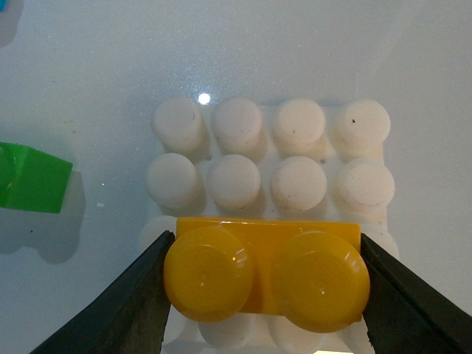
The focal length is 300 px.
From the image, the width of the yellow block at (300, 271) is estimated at 2.8cm.
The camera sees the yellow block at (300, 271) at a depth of 7.6cm.
